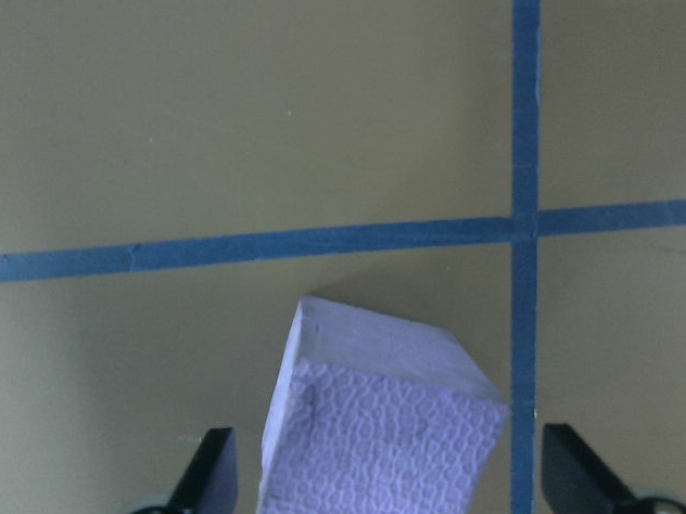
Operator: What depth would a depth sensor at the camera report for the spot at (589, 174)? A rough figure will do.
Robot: 0.18 metres
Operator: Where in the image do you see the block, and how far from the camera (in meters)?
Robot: (382, 429), 0.13 metres
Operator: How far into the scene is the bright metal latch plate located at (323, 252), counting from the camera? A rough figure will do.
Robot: There isn't a bright metal latch plate in this view.
